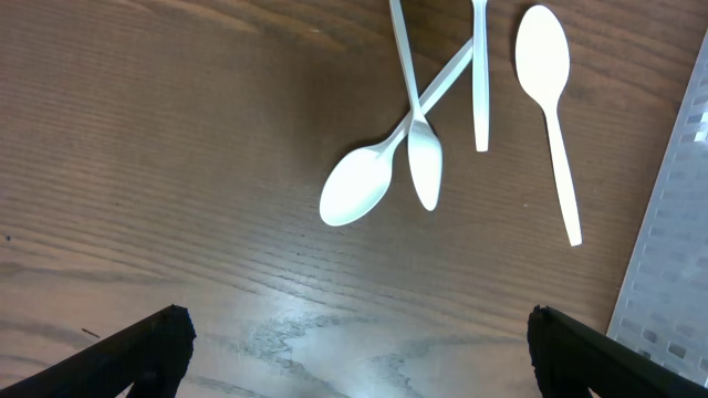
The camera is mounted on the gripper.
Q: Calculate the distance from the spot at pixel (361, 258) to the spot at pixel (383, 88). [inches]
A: The 3D distance between the spot at pixel (361, 258) and the spot at pixel (383, 88) comes to 4.7 in.
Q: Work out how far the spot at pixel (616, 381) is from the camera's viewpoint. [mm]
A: Measured from the camera, the spot at pixel (616, 381) is 64 mm away.
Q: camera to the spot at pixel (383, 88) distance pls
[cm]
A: The z-distance from the camera to the spot at pixel (383, 88) is 25.0 cm.
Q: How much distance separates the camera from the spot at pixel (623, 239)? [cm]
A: The distance between the lens and the spot at pixel (623, 239) is 26.2 cm.
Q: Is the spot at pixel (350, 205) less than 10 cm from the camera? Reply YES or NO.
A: NO.
